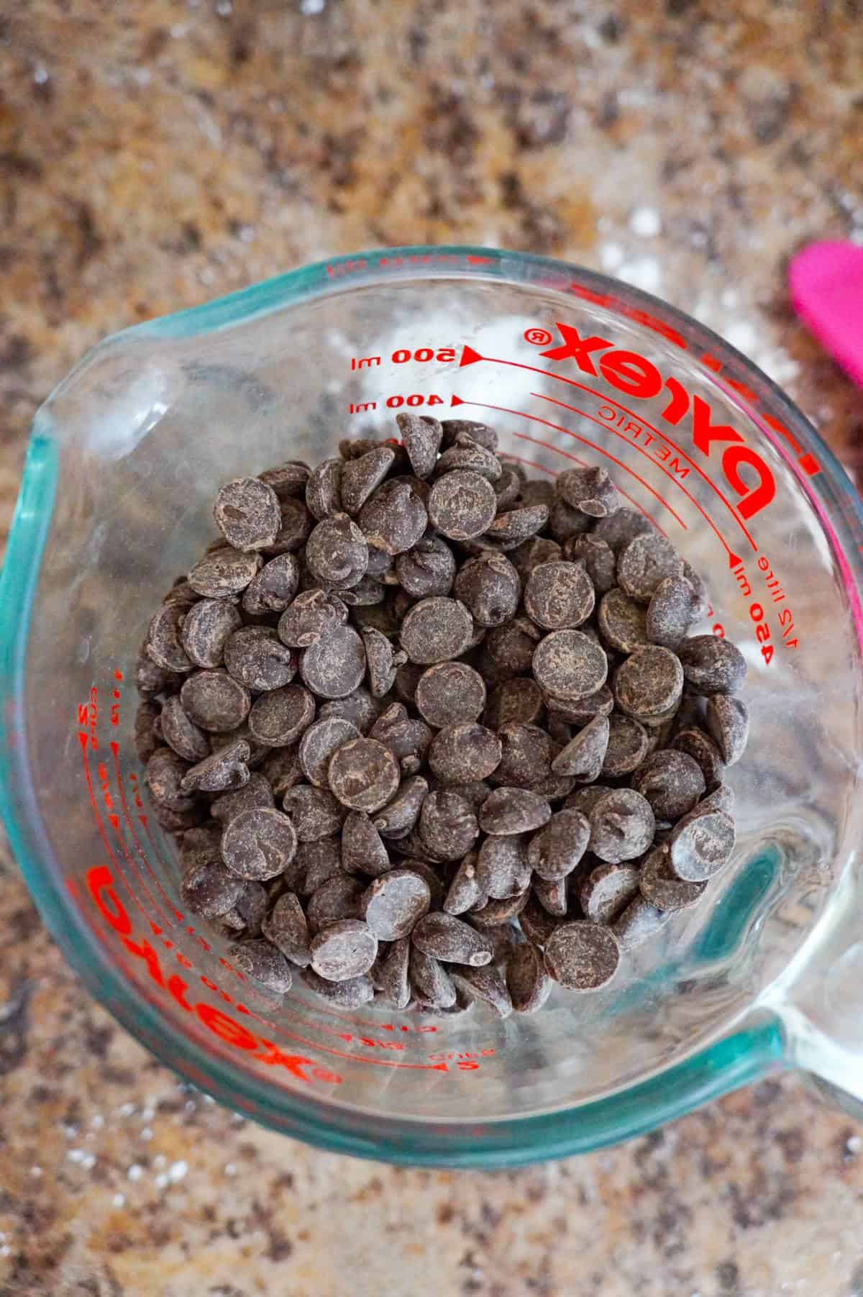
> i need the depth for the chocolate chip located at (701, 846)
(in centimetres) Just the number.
18.4
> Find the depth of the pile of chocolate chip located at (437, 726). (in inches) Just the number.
7.7
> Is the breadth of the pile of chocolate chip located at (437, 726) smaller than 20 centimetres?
Yes
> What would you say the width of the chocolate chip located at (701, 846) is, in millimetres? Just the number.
11
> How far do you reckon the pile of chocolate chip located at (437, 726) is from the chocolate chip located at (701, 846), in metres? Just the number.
0.042
